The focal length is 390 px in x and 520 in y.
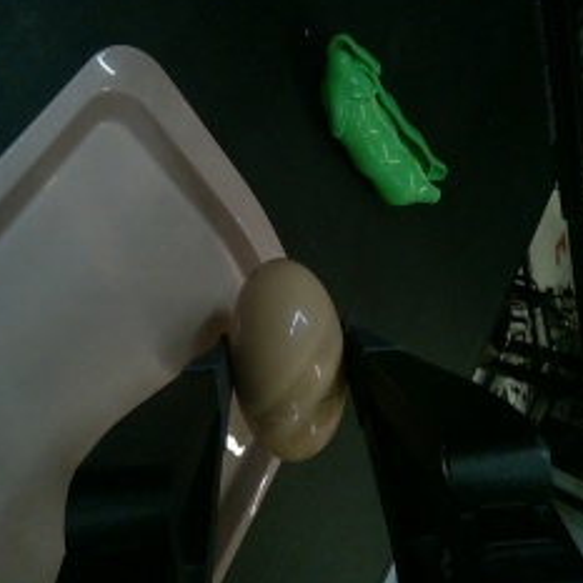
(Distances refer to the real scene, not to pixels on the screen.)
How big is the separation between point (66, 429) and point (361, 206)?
188 millimetres

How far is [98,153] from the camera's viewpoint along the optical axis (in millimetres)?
147

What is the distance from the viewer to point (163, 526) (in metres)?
0.069

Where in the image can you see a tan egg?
[286, 354]

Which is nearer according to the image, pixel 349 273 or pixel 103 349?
pixel 103 349

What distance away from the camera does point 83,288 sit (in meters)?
0.149

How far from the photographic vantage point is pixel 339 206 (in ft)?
0.792

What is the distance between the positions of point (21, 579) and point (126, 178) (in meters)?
0.122

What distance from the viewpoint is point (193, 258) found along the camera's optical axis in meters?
0.178

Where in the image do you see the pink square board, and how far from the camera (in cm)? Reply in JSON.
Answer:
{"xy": [86, 241], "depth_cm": 14.8}

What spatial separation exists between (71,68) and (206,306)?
3.54 inches

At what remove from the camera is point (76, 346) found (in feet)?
0.490

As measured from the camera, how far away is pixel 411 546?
0.334 ft

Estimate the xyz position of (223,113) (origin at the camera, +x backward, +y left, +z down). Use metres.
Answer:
(-0.184, 0.032, -0.063)

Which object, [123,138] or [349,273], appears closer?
[123,138]

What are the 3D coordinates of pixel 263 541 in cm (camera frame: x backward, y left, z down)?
(-23.1, 1.6, 11.1)

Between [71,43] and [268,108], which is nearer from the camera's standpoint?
[71,43]

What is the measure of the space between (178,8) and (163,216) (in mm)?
67

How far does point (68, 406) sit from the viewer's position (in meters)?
0.150
